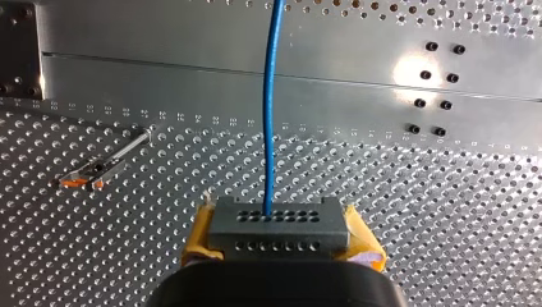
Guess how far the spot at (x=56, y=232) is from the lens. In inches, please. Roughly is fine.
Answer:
19 inches.
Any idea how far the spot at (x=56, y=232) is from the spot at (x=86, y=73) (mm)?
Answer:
201 millimetres.
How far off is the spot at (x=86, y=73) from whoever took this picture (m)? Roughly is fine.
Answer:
0.42 metres.
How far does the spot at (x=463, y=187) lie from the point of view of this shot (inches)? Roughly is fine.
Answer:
18 inches.
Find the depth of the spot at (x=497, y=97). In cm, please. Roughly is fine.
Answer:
43 centimetres.
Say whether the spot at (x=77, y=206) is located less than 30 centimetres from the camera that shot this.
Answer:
No.
